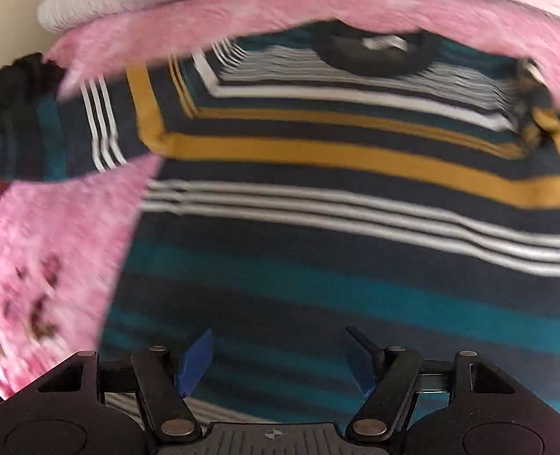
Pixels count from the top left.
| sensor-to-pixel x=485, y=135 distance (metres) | 0.28 |
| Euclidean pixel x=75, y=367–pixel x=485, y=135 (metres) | 0.37 |
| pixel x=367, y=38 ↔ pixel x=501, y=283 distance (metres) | 0.35 |
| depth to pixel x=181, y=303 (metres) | 0.27 |
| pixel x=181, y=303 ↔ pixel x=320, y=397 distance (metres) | 0.14 |
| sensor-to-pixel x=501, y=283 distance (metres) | 0.22 |
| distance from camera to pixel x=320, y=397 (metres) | 0.21 |
